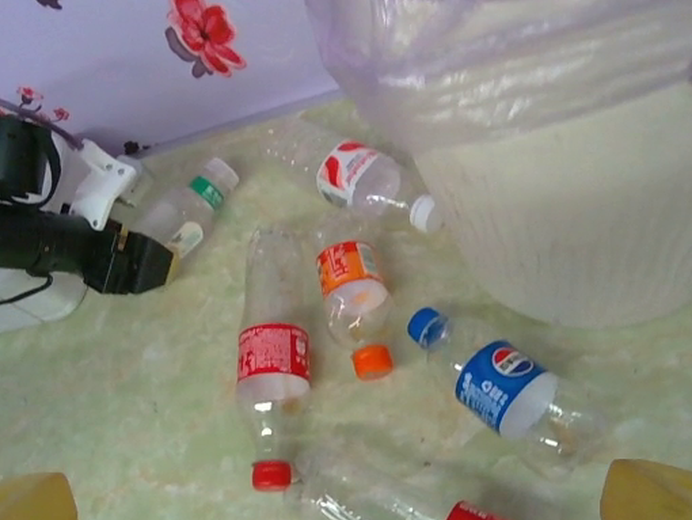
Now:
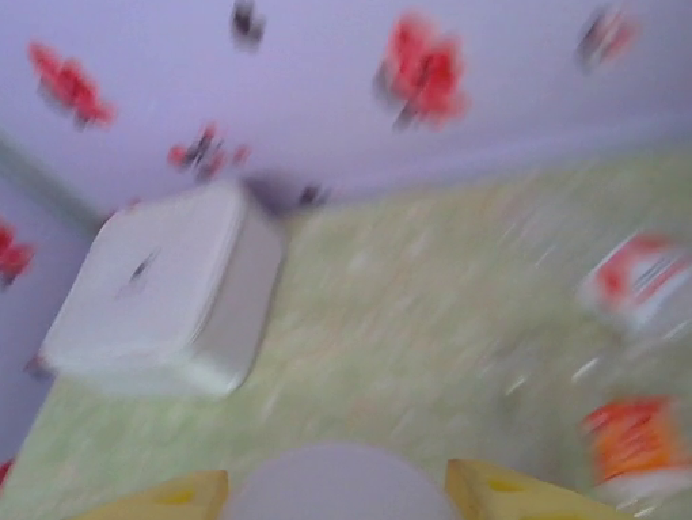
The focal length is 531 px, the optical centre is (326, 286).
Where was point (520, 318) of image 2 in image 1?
[287, 217]
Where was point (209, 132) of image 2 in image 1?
[26, 97]
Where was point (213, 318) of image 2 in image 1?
hidden
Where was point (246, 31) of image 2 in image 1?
[44, 2]
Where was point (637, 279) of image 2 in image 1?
[344, 168]
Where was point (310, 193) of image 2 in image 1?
[132, 147]
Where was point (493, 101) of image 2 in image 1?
[261, 57]
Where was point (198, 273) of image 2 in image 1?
hidden
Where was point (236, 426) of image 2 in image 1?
[75, 339]
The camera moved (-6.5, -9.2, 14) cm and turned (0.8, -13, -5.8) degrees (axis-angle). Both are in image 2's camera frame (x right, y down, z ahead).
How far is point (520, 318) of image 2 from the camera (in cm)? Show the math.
In image 1: (287, 217)
Lens distortion: small
With the camera's turn undone = (287, 217) rotated by (-0.8, 13, 5.8) degrees = (415, 226)
Disparity in x = 415 - 520 = -105 px
Pixels from centre = 415 - 326 = 89 px
Depth = (focal length × move right - pixels from centre × move ahead) / disparity = (531 × (-6.5) - 89 × 14) / (-105) = (-3451.5 - 1246) / (-105) = -4697.5 / (-105) = 44.7 cm
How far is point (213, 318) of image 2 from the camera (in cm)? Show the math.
In image 1: hidden, so can't triangulate
Estimated depth ≈ 51.8 cm
